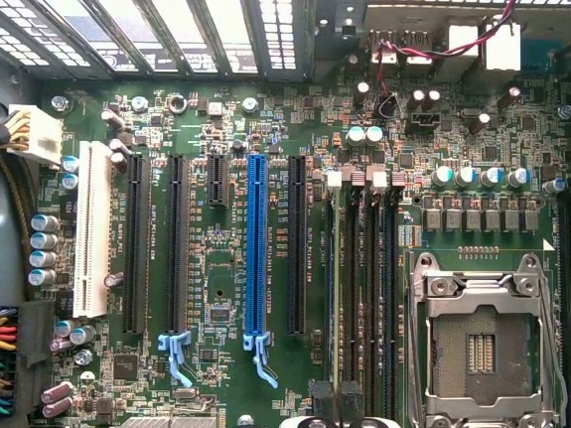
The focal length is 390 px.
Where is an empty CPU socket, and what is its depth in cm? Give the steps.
Location: (483, 349)
Edges: (415, 348), (551, 337)
Apparent span = sqrt((551 - 415)**2 + (348 - 337)**2) = 136 px
Physical span ~ 7.2 cm
Depth = focal length * physical span / apparent span = 390 * 7.2 / 136 = 20.6 cm
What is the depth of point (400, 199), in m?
0.197
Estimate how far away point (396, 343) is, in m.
0.200
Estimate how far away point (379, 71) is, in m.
0.198
